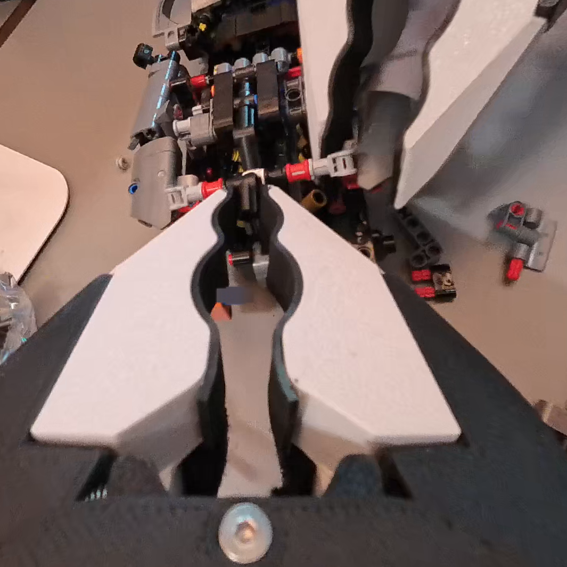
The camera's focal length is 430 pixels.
[request] What's the camera's distance to the surface at (156,103)? A rough figure will do. Tell me briefly.
[reply] Depth: 19 centimetres.
[request] Is the lego model at pixel (236,106) less than 6.9 centimetres away from where the picture was taken?
[reply] No
[request] Is the surface at (33,294) farther from the camera than the surface at (182,72), or is it the other way around? Tell me briefly.
[reply] The surface at (33,294), it's more distant.
[request] Depth ordering question: the surface at (364,377) in front of the surface at (199,224) relative to the camera?
[reply] Yes
